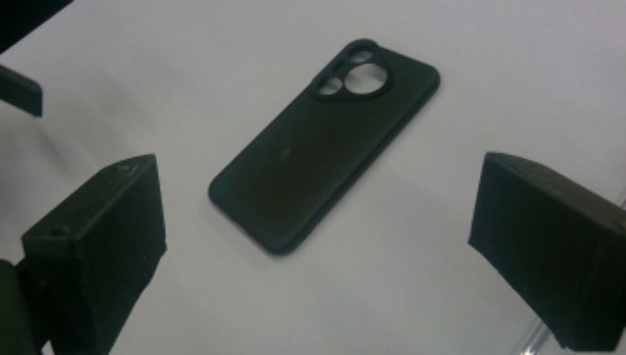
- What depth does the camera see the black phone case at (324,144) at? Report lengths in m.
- 0.255 m
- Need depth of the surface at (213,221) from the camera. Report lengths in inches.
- 10.1 in
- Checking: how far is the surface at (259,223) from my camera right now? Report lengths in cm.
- 23.6 cm
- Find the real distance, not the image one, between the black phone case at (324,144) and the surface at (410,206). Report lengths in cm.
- 6.6 cm
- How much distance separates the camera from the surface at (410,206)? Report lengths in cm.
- 23.0 cm
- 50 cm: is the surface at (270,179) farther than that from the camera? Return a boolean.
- false
